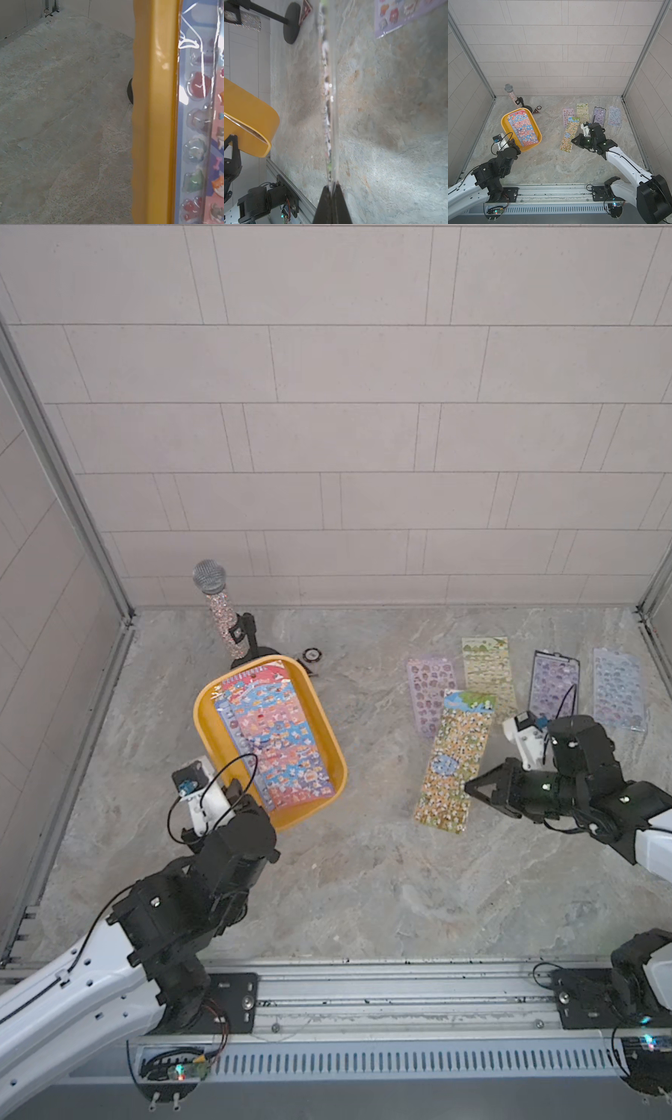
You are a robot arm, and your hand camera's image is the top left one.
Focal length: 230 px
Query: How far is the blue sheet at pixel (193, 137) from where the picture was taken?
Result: ~4.7 in
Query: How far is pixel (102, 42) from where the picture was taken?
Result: ~20.5 in
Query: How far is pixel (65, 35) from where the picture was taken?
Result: ~20.2 in
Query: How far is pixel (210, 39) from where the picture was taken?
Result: ~4.4 in
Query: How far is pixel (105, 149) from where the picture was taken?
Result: ~13.0 in
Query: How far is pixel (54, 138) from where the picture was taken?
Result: ~13.1 in
